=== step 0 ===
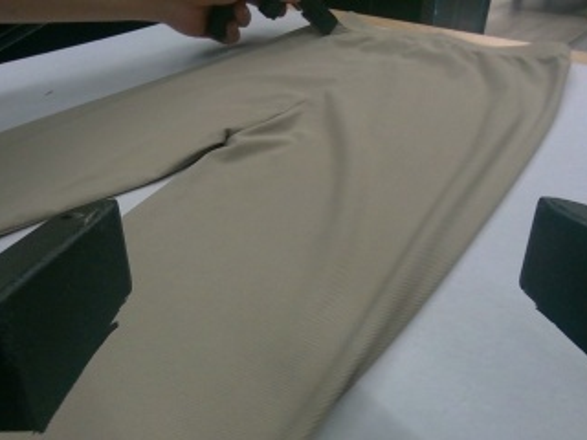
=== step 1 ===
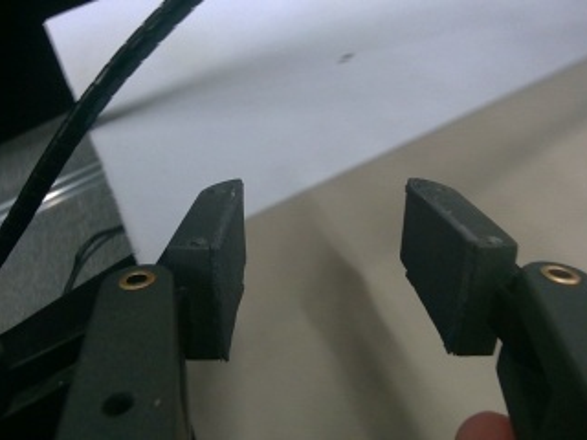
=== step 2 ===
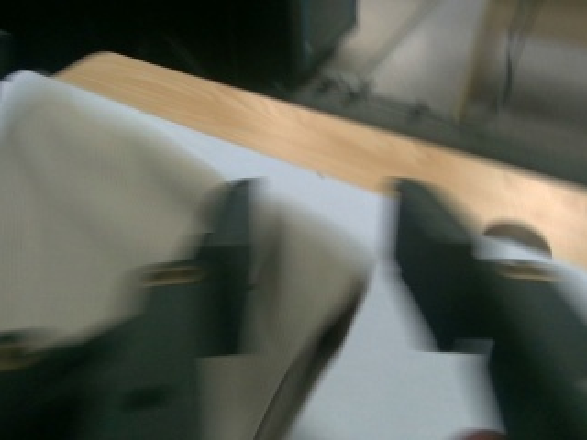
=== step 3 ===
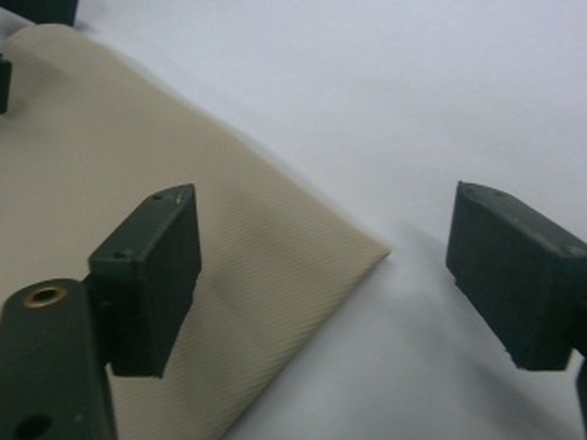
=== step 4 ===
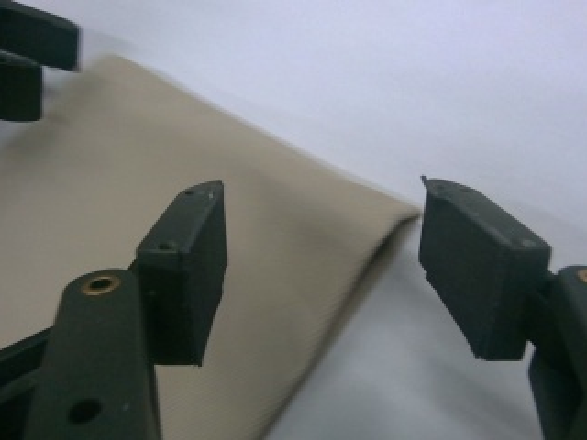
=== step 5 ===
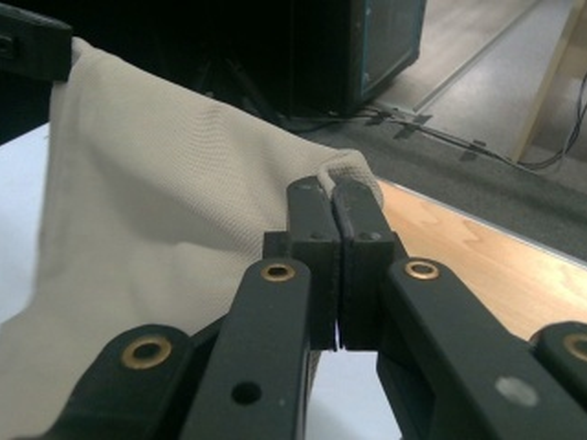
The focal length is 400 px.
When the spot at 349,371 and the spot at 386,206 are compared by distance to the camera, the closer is the spot at 349,371.
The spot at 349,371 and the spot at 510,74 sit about 80 inches from each other.
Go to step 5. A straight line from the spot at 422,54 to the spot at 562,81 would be 36 inches long.
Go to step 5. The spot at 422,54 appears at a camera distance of 81 inches.
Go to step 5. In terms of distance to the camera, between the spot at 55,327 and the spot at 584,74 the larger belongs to the spot at 584,74.
